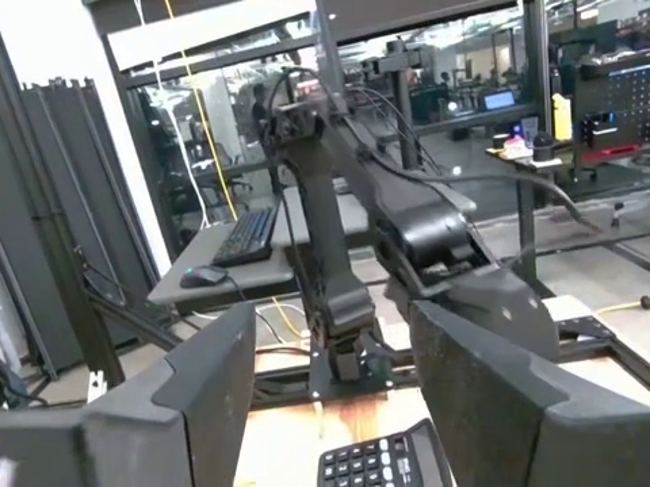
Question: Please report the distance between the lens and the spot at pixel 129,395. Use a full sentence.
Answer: The spot at pixel 129,395 has a depth from the camera of 5.9 centimetres.

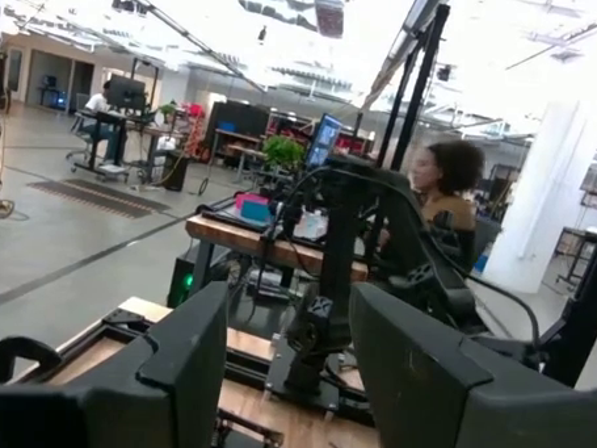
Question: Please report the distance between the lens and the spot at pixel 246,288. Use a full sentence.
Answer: The spot at pixel 246,288 has a depth from the camera of 276.8 centimetres.

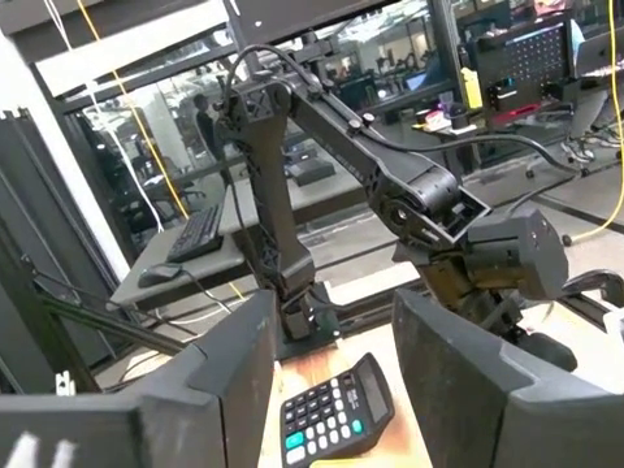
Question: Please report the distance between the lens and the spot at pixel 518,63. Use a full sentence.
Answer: The spot at pixel 518,63 has a depth from the camera of 207.9 centimetres.

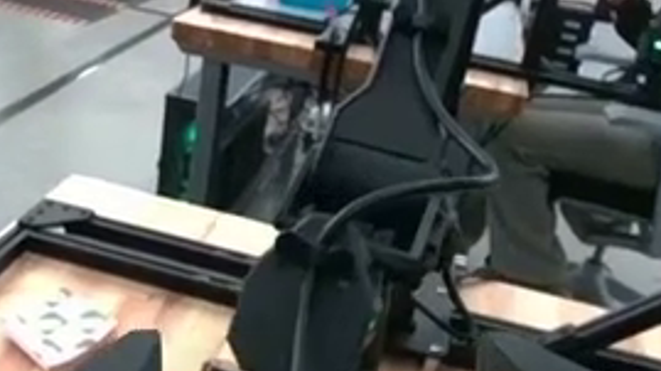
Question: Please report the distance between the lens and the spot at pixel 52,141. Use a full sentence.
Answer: The spot at pixel 52,141 has a depth from the camera of 296.2 centimetres.

